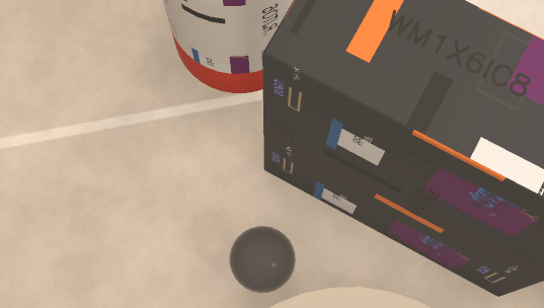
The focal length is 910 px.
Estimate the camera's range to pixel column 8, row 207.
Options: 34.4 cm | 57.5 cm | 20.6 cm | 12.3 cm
57.5 cm

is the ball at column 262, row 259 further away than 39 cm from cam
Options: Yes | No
Yes

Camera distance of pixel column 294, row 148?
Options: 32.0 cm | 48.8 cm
48.8 cm

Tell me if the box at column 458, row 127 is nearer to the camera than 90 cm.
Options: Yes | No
Yes

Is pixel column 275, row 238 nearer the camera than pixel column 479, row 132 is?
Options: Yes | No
No

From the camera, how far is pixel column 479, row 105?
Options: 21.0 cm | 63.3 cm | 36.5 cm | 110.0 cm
36.5 cm

